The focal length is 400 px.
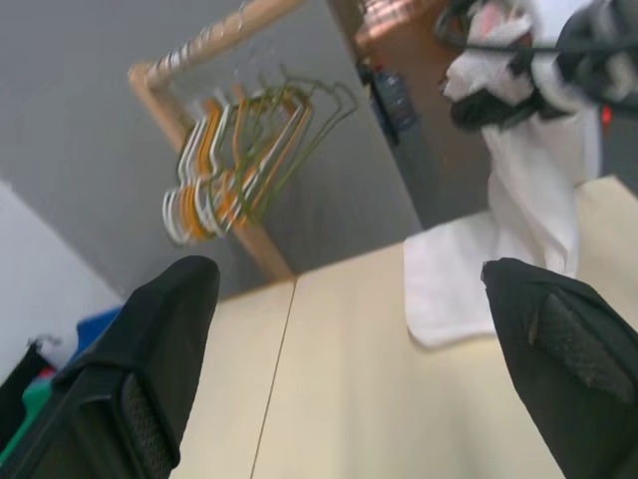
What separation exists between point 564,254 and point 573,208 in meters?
0.039

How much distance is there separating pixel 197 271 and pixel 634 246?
0.365 meters

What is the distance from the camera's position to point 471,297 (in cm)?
35.6

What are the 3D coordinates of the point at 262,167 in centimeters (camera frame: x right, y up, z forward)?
(-7.1, 9.5, 49.6)

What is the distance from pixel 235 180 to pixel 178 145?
0.303ft

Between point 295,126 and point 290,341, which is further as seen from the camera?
point 295,126

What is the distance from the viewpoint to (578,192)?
1.317 feet

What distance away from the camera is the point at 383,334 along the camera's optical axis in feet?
1.223

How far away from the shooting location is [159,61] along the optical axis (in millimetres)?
454

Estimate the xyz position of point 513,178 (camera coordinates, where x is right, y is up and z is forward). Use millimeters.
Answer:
(161, 53, 321)

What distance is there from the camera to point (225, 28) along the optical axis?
0.395 m

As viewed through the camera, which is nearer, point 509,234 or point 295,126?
point 509,234

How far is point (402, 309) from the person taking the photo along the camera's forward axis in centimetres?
38.6

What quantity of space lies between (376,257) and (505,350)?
0.390 metres

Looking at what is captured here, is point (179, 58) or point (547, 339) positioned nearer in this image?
point (547, 339)

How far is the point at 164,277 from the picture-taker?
0.264ft

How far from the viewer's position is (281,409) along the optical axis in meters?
0.362

